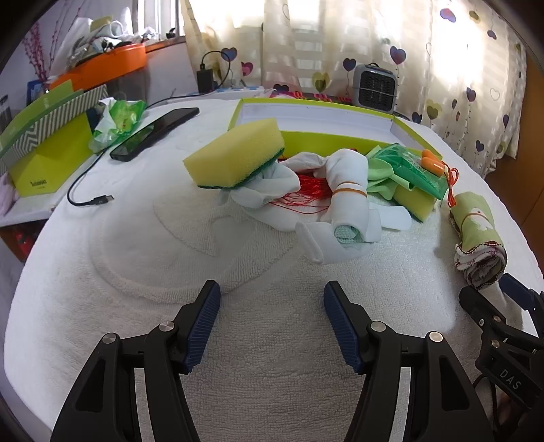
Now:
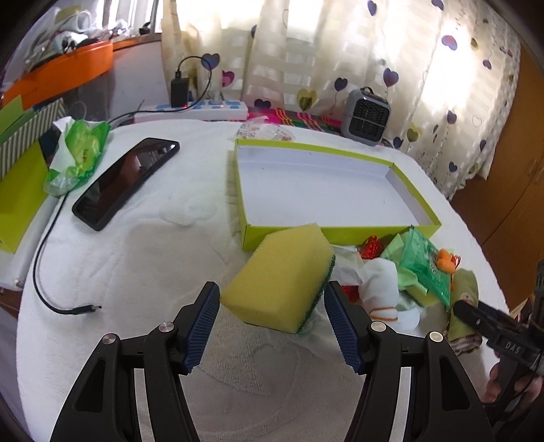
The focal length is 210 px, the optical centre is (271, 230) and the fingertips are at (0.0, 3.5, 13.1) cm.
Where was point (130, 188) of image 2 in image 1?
[156, 134]
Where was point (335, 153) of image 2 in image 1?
[332, 107]
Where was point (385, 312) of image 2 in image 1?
[350, 186]
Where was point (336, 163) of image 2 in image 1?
[335, 116]
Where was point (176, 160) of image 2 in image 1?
[195, 118]
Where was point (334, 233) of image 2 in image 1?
[308, 140]
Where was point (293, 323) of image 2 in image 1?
[232, 176]
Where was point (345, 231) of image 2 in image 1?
[319, 139]
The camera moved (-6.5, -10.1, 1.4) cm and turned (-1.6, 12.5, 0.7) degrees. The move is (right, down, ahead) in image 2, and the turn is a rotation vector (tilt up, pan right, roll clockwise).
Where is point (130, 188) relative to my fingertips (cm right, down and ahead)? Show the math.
Match in image 1: (156, 134)
Lens distortion: too large to triangulate
Estimated depth ≈ 19.7 cm
Right of the camera ≈ -16.1 cm
Down from the camera ≈ -4.8 cm
From the fingertips = (right, down, depth) - fingertips = (-16.1, -4.8, 19.7) - (0.0, 3.5, 13.1) = (-16.1, -8.3, 6.6) cm
Between the fingers? no
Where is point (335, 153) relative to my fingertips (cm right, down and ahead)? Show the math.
Match in image 1: (332, 107)
Lens distortion: too large to triangulate
Estimated depth ≈ 29.7 cm
Right of the camera ≈ 10.0 cm
Down from the camera ≈ -11.9 cm
From the fingertips = (right, down, depth) - fingertips = (10.0, -11.9, 29.7) - (0.0, 3.5, 13.1) = (10.0, -15.4, 16.6) cm
Between the fingers? no
